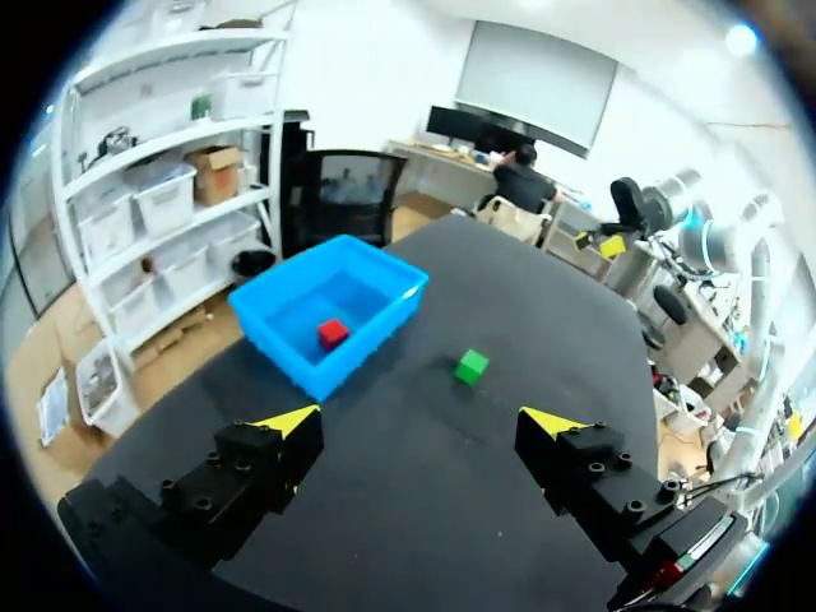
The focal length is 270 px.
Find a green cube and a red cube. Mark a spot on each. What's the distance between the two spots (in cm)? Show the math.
Green cube: pixel (472, 369), depth ≈ 33.1 cm
Red cube: pixel (333, 333), depth ≈ 32.1 cm
Offset across the image ≈ 17.9 cm
Depth offset = 33.1 − 32.1 = 1.0 cm
Total distance = √(offset across the image² + depth offset²) = √(17.9² + 1.0²) = 17.9 cm
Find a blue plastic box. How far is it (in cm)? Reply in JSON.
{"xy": [274, 339], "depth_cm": 24.5}
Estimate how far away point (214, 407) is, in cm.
22.7
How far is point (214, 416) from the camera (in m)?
0.220
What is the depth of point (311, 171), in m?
0.929
